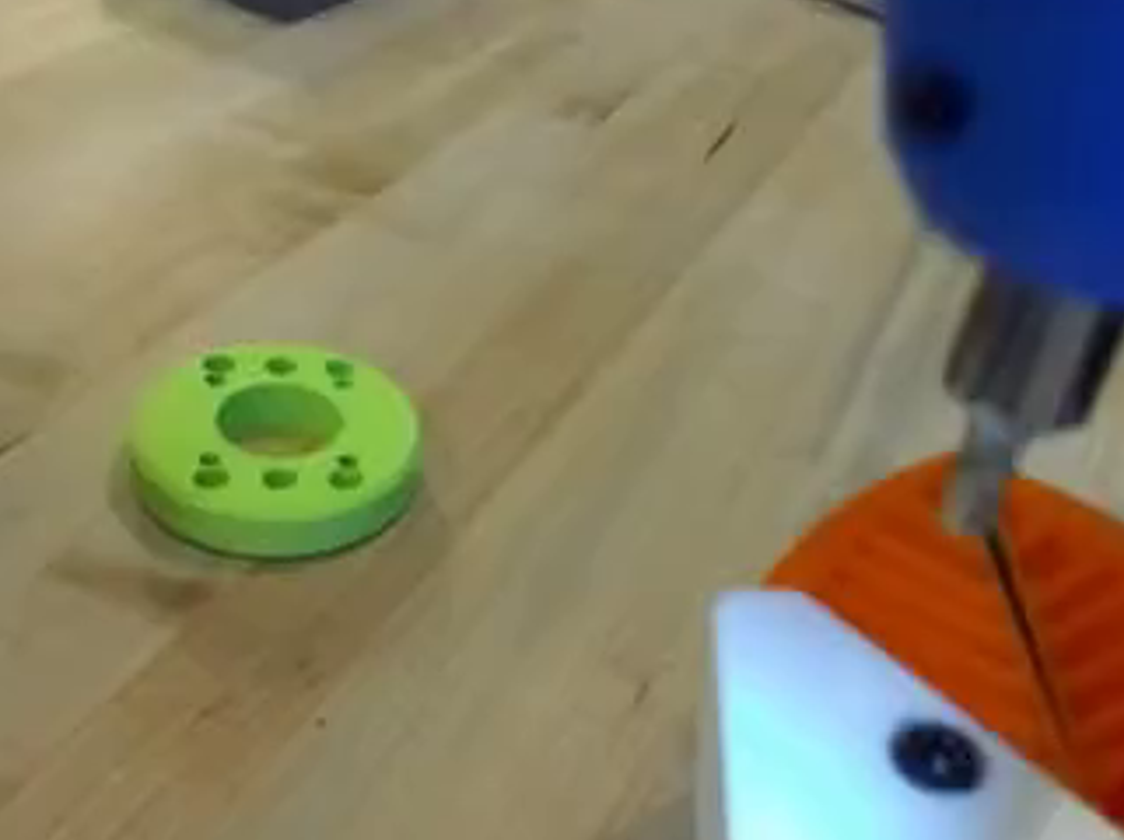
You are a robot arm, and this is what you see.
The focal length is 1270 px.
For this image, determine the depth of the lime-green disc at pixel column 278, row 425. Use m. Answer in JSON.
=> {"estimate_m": 0.412}
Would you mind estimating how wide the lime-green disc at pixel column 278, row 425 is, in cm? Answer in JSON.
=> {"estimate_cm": 8.4}
